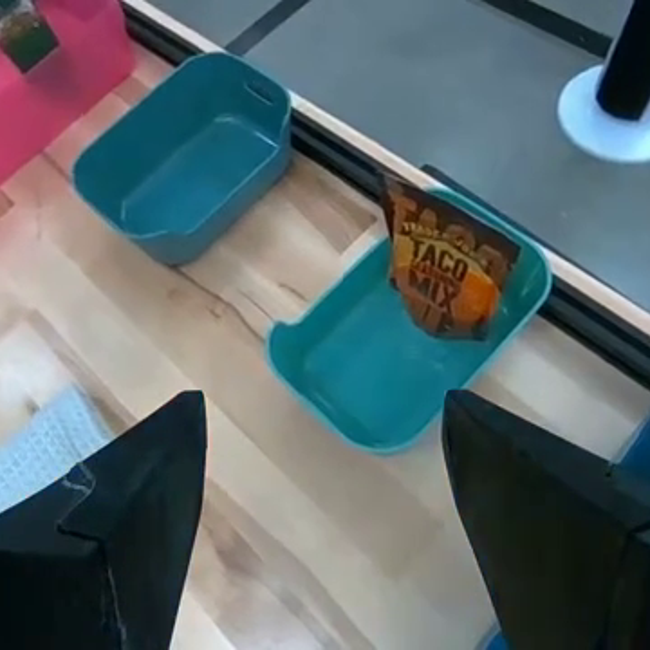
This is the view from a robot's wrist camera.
Q1. Looking at the picture, would you say the taco mix packet is left or right of the blue tray at [186, 161]?
(A) right (B) left
A1. (A)

Q2. is a 2.4 in opening between the fingers too small for the blue tray at [186, 161]?
(A) Yes (B) No
A2. (A)

Q3. Is the taco mix packet positioned nearer to the camera than the blue tray at [186, 161], or farther away from it? Choose closer or farther.
(A) farther (B) closer
A3. (B)

